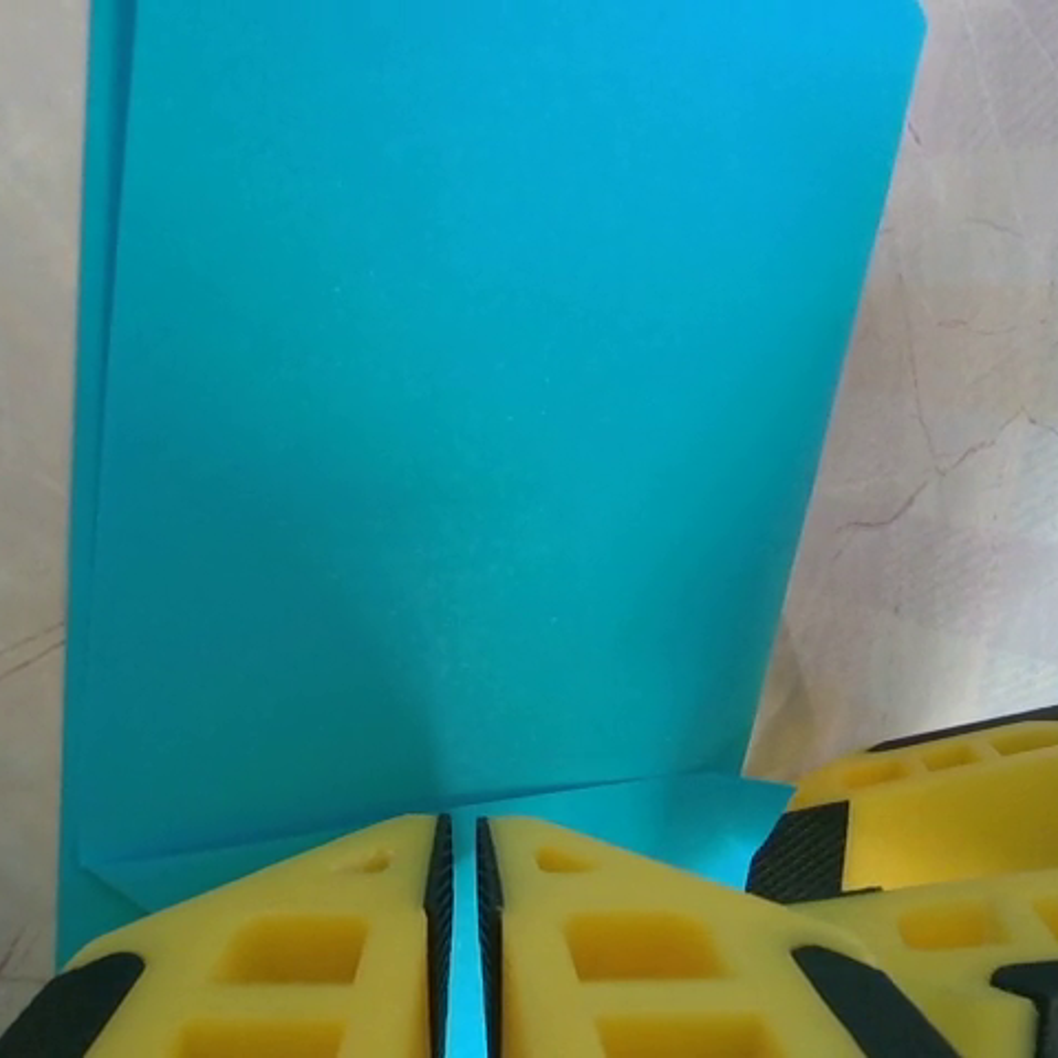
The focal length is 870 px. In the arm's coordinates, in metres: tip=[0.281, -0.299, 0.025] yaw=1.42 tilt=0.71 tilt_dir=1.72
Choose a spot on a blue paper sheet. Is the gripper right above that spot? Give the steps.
Blue paper sheet: at (472, 292)
Where the gripper would land: (424, 830)
Gap right in the image ≈ 0.006 m
Gap up in the image ≈ 0.059 m
Image right, in the arm's axes = (cos(yaw), sin(yaw)) = (cos(1.42), sin(1.42)) = (0.150, 0.989)
Image up, in the arm's axes = (-sin(yaw), cos(yaw)) = (-0.989, 0.150)
Move = gap right * image right + gap up * image up = 0.006 * (0.150, 0.989) + 0.059 * (-0.989, 0.150) = (-0.057, 0.015) m
Goal = tip + move = (0.281, -0.299) + (-0.057, 0.015) = (0.224, -0.284) m
Distance to move = sqrt((-0.057)^2 + 0.015^2) = 0.059 m
Lined up (within 0.02 m)? 0.059 >= 0.02, so no
